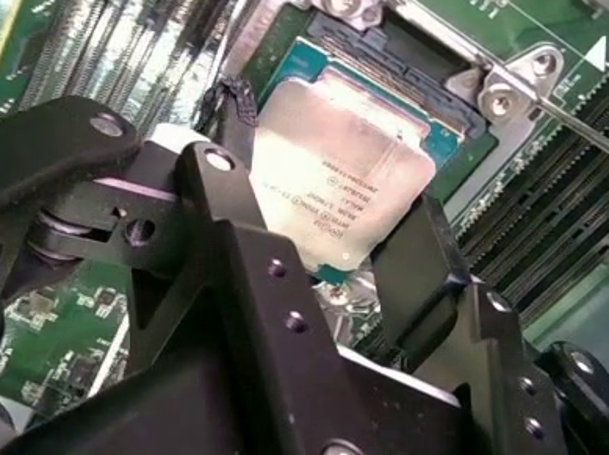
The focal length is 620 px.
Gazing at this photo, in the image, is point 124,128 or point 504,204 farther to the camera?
point 504,204

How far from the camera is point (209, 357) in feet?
0.257

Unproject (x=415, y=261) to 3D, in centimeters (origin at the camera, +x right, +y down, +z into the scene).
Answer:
(2.6, 0.8, 14.7)

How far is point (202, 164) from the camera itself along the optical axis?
0.109m

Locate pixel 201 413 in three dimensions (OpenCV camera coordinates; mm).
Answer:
(-12, 21, 70)

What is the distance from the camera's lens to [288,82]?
139 millimetres

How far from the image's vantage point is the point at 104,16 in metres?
0.143

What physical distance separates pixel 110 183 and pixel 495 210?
0.112 metres

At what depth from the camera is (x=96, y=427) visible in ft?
0.204

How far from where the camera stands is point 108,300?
0.634 feet

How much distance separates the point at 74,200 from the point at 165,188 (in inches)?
0.63

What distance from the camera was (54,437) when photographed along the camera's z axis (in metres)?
0.060

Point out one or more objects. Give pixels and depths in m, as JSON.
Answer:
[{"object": "cpu", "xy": [346, 180], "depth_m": 0.151}, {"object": "open motherboard socket", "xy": [392, 47], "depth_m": 0.149}]

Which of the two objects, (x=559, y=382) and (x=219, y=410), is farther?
(x=559, y=382)

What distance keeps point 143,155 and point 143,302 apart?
0.027 m

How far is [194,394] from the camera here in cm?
7.2

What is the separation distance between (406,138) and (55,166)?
8.5 cm
